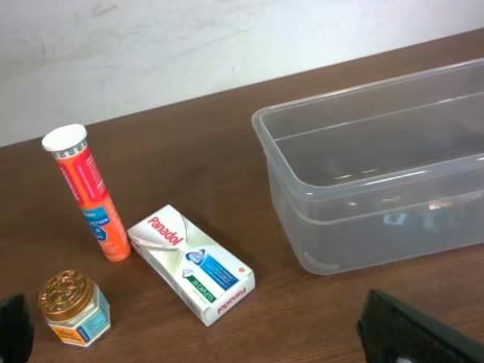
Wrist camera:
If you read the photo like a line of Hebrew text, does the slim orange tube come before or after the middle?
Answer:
after
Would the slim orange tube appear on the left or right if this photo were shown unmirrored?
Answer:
left
